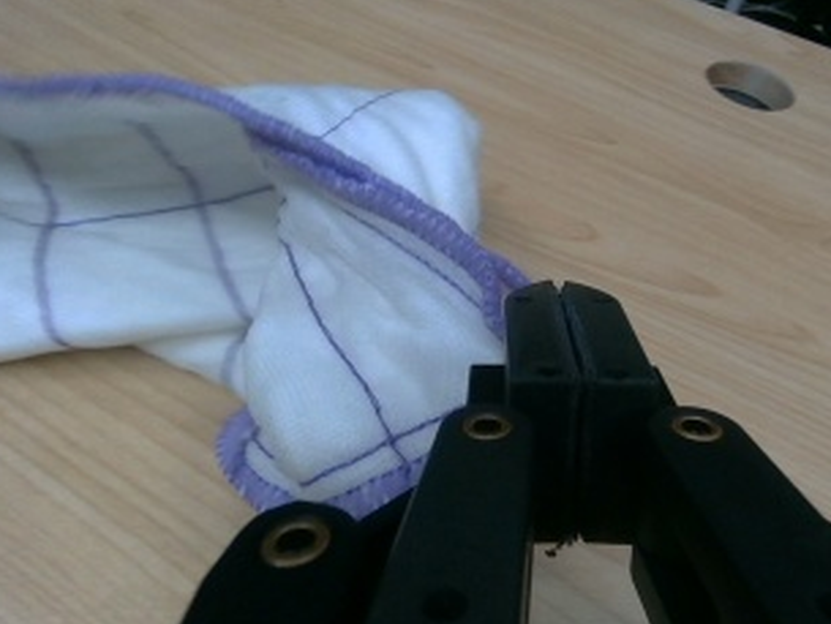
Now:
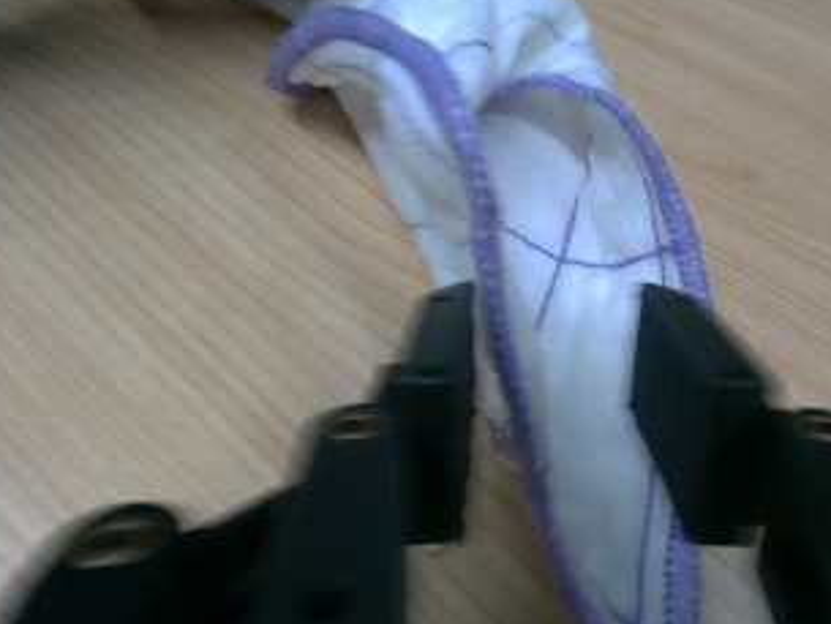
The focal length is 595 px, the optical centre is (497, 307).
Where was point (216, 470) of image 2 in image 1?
[3, 494]
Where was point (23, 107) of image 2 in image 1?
out of view
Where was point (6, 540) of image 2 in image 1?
out of view
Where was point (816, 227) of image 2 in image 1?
[550, 227]
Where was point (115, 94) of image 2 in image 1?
out of view
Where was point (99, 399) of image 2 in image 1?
out of view
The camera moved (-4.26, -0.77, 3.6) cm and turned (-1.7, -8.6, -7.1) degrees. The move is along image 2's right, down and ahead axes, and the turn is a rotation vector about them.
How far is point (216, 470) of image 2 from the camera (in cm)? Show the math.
Same point in image 1: (3, 494)
Lens distortion: small
Corrected for the turn = (3, 494) rotated by (1.7, 8.6, 7.1) degrees = (125, 406)
Parallax in x = 125 - 216 = -91 px
Pixels from centre = 125 - 497 = -372 px
Depth = (focal length * move right - pixels from centre * move ahead) / parallax = (595 * (-4.26) - (-372) * 3.6) / (-91) = (-2534.7 - (-1339.2)) / (-91) = -1195.5 / (-91) = 13.1 cm
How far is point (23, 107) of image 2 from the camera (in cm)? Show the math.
Same point in image 1: out of view, so can't triangulate
Depth by eye: about 19.0 cm
